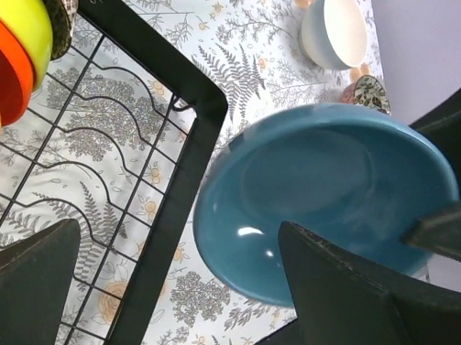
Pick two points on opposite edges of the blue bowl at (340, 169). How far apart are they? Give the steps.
Actual size ≈ 10.9 cm
Opposite edges: (193, 232), (449, 166)
Size in the image = √((449 − 193)² + (232 − 166)²) = 264 px
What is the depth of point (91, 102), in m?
0.345
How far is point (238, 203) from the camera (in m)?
0.189
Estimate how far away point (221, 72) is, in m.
0.449
